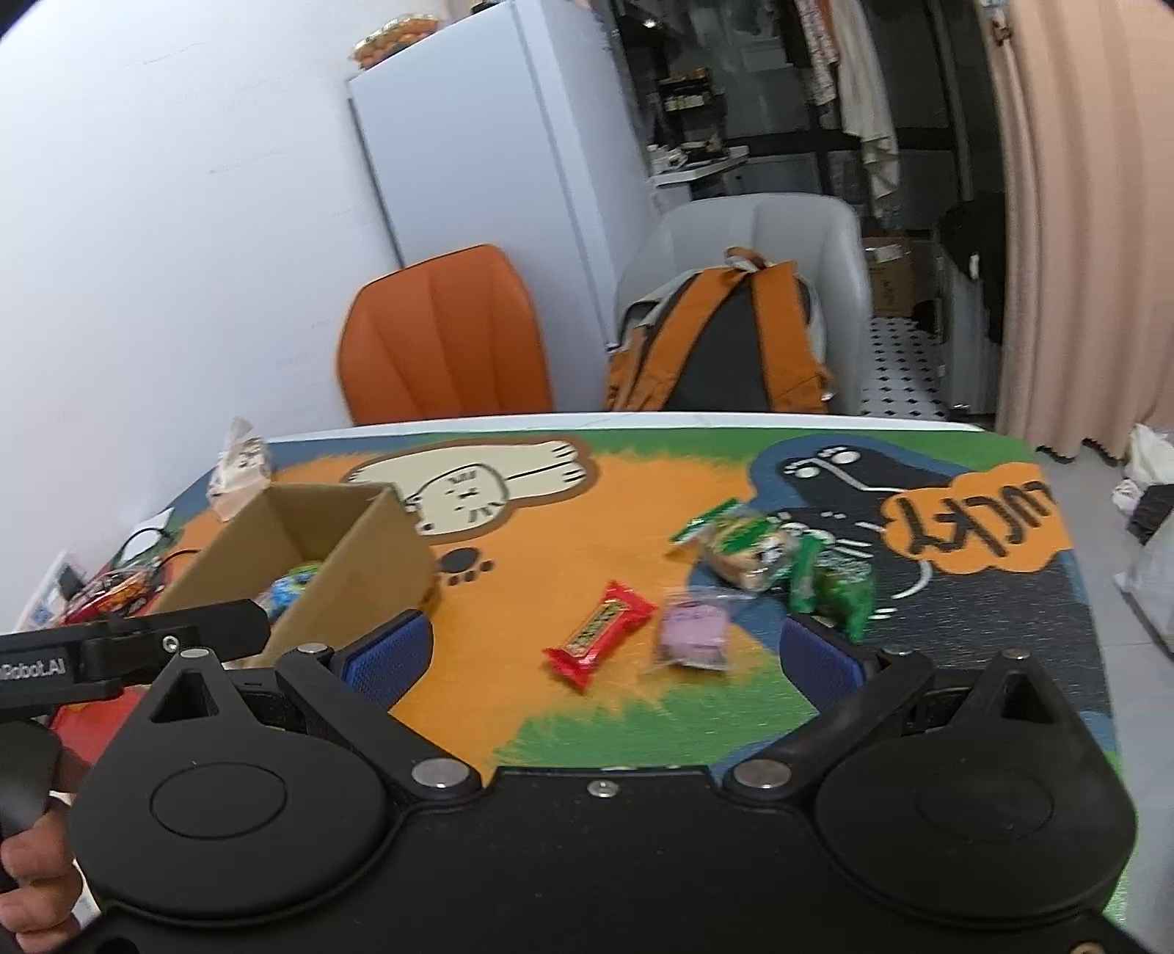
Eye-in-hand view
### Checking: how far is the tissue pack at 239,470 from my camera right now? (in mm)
602 millimetres

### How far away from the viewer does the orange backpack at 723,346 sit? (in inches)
29.4 inches

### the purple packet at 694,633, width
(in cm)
3.8 centimetres

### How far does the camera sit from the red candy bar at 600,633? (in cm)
30.7 centimetres

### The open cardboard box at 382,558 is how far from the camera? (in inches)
12.7 inches

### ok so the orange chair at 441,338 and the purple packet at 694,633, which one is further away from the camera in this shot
the orange chair

